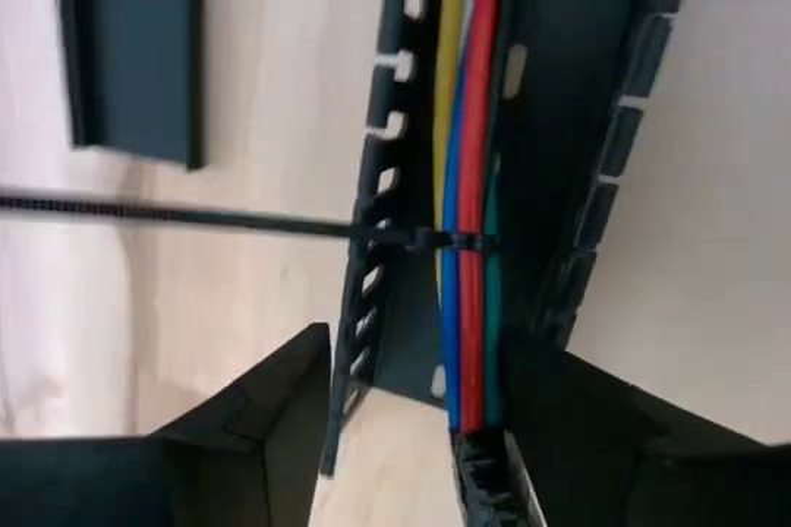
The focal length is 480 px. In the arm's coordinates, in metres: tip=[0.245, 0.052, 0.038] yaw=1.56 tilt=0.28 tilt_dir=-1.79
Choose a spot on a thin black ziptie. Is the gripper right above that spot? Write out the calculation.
Thin black ziptie: at (438, 239)
Going straight down, the gripper lands at: (448, 290)
Offset right in the image ≈ 0.004 m
Offset up in the image ≈ 0.028 m
Image right, in the arm's axes = (cos(yaw), sin(yaw)) = (cos(1.56), sin(1.56)) = (0.011, 1.000)
Image up, in the arm's axes = (-sin(yaw), cos(yaw)) = (-1.000, 0.011)
Move = offset right * image right + offset up * image up = 0.004 * (0.011, 1.000) + 0.028 * (-1.000, 0.011) = (-0.028, 0.004) m
Goal = tip + move = (0.245, 0.052) + (-0.028, 0.004) = (0.217, 0.056) m
Distance to move = sqrt((-0.028)^2 + 0.004^2) = 0.028 m
Lined up (within 0.02 m)? 0.028 >= 0.02, so no
